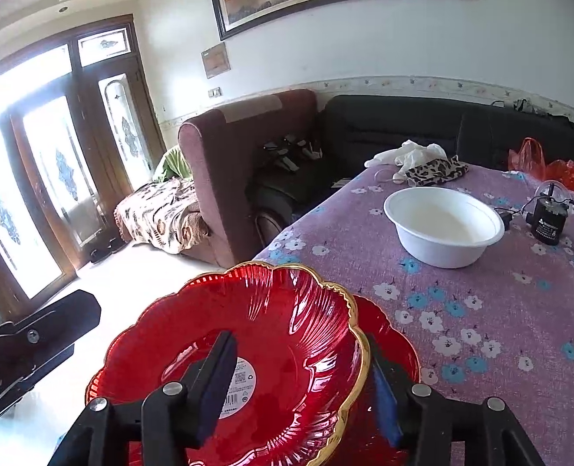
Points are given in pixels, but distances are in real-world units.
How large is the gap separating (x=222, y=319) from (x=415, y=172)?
456mm

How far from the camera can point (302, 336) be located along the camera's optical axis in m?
0.136

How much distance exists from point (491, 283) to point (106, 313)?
2015mm

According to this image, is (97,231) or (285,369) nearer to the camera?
(285,369)

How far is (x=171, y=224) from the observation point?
5.230ft

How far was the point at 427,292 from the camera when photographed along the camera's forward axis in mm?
243

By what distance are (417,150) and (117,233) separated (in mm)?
2878

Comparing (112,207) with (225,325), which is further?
(112,207)

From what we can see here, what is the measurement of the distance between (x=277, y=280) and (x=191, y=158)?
120.4 cm

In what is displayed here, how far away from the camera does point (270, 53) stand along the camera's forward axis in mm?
1709

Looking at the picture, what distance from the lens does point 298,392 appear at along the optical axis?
108mm

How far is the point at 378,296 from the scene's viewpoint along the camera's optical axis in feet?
0.824

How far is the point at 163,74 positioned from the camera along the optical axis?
7.796ft

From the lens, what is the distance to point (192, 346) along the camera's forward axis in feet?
0.530

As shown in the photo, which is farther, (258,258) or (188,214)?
(188,214)

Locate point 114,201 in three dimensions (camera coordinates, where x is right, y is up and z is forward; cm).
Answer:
(-192.0, 40.7, 253.2)

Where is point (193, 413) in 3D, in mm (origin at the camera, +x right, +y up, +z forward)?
(-29, -52, 62)

